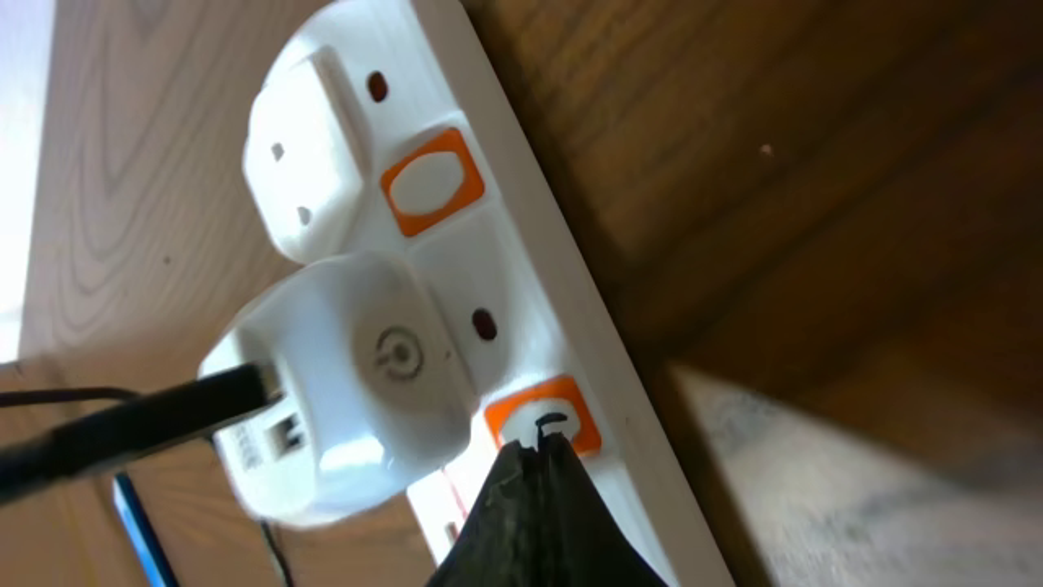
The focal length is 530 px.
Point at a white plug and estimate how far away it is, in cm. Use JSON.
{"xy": [364, 424], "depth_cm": 8.5}
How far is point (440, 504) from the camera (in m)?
0.129
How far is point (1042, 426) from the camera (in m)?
0.074
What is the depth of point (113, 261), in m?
0.365
